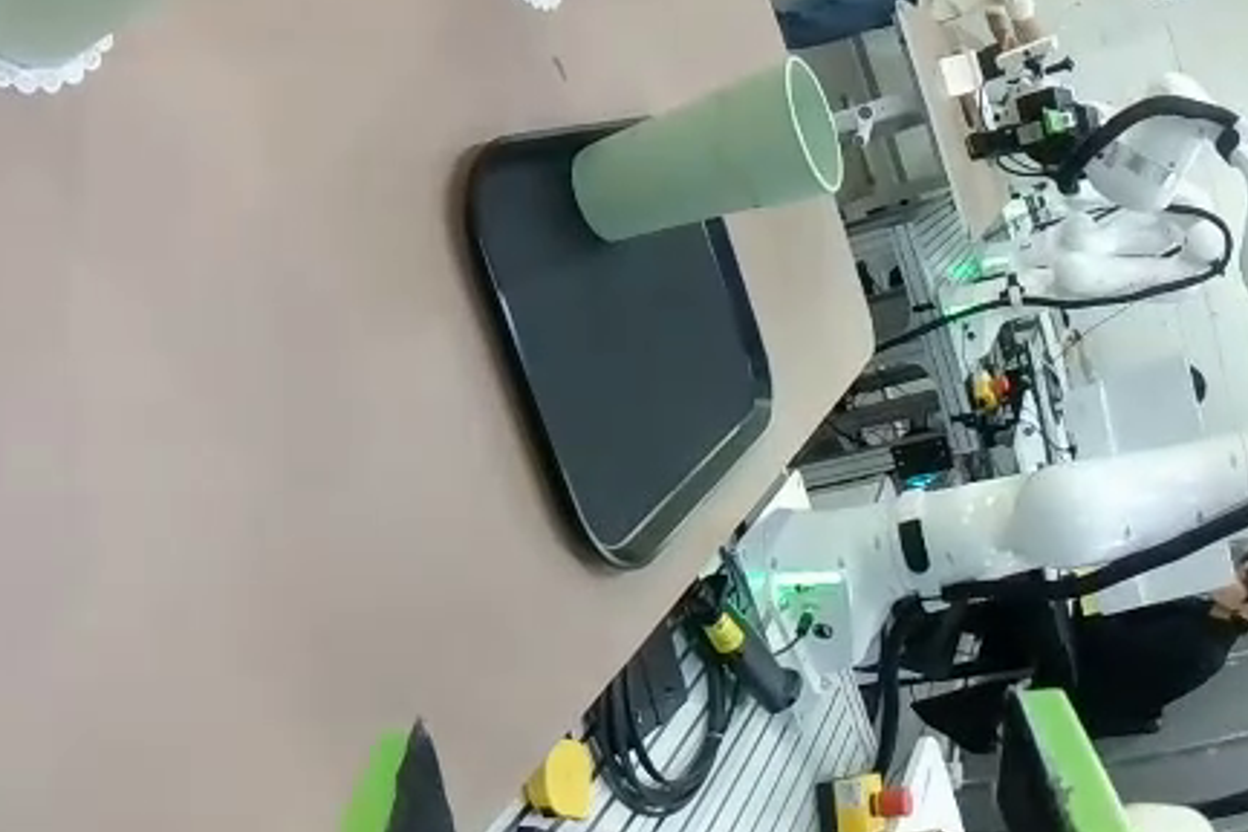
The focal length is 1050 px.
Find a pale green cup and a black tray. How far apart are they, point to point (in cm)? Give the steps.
Pale green cup: at (755, 143), depth ≈ 59.7 cm
Black tray: at (634, 345), depth ≈ 68.9 cm
Gap in the image plane ≈ 14.0 cm
Depth gap = 68.9 - 59.7 = 9.2 cm
Total distance = sqrt(gap in the image plane^2 + depth gap^2) = sqrt(14.0^2 + 9.2^2) = 16.8 cm
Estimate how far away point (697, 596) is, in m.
0.939
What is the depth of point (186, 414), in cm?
35.6
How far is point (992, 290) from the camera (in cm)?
279.6
